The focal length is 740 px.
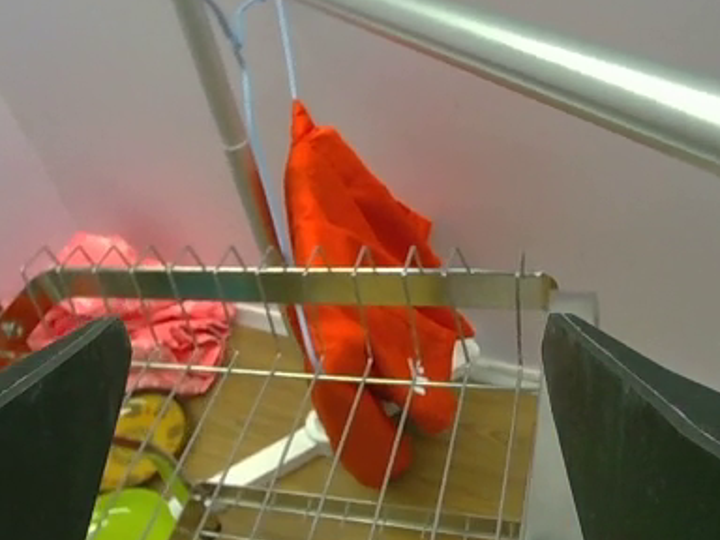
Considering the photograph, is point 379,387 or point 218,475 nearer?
point 379,387

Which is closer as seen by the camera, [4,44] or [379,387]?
[379,387]

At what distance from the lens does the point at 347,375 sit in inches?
20.27

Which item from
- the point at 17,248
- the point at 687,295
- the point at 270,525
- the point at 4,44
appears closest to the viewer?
the point at 687,295

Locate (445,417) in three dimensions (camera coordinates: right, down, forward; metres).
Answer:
(0.074, 0.127, 0.646)

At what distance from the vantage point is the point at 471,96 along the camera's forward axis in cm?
65.0

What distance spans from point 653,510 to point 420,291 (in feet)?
1.120

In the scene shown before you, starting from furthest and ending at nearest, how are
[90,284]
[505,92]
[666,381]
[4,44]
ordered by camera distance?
[4,44] > [505,92] > [90,284] > [666,381]

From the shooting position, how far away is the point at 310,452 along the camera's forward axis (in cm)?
79.7

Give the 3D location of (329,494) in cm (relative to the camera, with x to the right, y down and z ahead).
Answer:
(-3.2, 22.9, 76.6)

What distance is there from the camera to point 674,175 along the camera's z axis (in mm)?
607

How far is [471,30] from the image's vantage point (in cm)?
21.0

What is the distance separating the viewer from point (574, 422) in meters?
0.129

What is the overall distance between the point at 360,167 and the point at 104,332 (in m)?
0.513

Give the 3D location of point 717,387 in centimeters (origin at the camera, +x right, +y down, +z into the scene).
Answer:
(35.8, 11.7, 73.9)

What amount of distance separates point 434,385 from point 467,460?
0.204 metres

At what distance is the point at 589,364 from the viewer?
0.393 feet

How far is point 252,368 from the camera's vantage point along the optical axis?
0.937 meters

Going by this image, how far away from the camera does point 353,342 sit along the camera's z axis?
50.9cm

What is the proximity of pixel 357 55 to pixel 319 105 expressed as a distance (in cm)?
8.1

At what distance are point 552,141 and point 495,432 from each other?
1.004 ft

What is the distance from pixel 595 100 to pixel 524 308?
9.93 inches

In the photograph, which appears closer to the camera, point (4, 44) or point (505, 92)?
point (505, 92)
